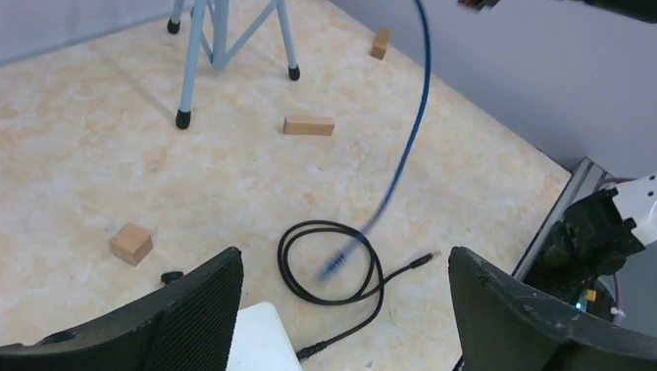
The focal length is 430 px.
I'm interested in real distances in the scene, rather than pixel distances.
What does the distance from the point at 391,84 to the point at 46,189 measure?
22.32 inches

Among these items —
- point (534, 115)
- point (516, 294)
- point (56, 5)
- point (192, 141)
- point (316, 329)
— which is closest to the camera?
point (516, 294)

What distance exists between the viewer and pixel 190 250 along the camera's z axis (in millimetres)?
496

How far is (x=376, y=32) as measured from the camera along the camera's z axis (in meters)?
0.942

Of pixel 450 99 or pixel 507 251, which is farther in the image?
pixel 450 99

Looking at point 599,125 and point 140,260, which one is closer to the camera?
point 140,260

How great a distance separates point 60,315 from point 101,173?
0.182 metres

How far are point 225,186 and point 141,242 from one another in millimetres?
138

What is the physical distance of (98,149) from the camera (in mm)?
553

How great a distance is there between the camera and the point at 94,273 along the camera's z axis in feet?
1.490

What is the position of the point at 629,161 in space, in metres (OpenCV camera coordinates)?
(0.547, -0.045, 0.744)

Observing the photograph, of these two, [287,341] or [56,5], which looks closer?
[287,341]

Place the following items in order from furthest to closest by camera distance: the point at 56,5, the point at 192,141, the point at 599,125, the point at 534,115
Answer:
the point at 534,115, the point at 599,125, the point at 56,5, the point at 192,141

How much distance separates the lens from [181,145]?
589 mm

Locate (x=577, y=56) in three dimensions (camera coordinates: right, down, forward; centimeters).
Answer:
(43.1, -22.4, 72.0)

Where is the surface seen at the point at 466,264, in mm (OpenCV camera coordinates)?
(42, 24, 125)

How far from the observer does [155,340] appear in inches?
3.18

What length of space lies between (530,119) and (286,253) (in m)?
0.589

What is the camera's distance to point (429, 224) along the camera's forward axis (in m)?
0.606

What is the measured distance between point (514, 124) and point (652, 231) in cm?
43.2

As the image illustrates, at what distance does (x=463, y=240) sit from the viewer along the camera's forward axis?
1.980ft

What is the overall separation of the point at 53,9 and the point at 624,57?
88.8 centimetres

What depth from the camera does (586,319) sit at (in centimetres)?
8.1
